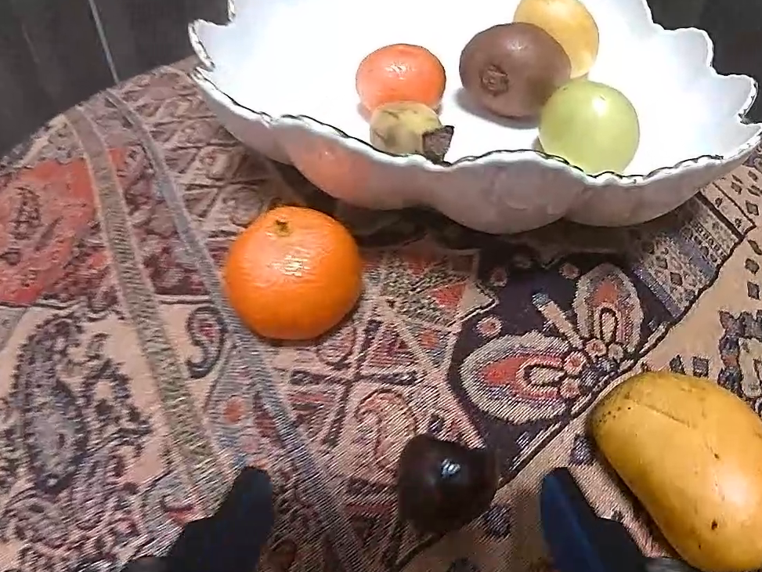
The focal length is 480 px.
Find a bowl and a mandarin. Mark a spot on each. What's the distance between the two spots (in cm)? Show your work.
Bowl: pixel (273, 74), depth ≈ 21.8 cm
Mandarin: pixel (294, 268), depth ≈ 14.5 cm
Offset across the image ≈ 12.5 cm
Depth offset = 21.8 - 14.5 = 7.3 cm
Distance = √(offset across the image² + depth offset²) = √(12.5² + 7.3²) = 14.5 cm
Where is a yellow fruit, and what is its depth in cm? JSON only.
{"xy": [682, 441], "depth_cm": 11.7}
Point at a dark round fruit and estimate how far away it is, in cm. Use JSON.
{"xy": [512, 66], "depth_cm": 19.9}
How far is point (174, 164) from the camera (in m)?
0.223
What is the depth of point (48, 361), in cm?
15.7
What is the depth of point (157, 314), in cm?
17.2
